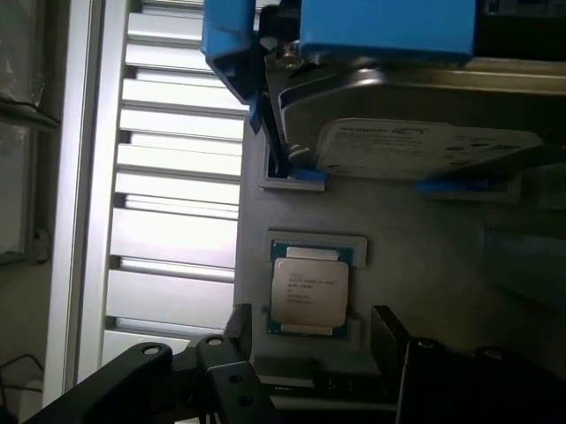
camera depth of the cpu near x=307, y=297 ... 7.6 inches
the silver hard drive near x=424, y=150 z distance from camera ... 4.5 inches
point x=191, y=391 distance to camera ... 3.8 inches
line length the silver hard drive near x=424, y=150 to point x=332, y=314 ... 4.4 inches
point x=409, y=79 camera distance ... 2.4 inches
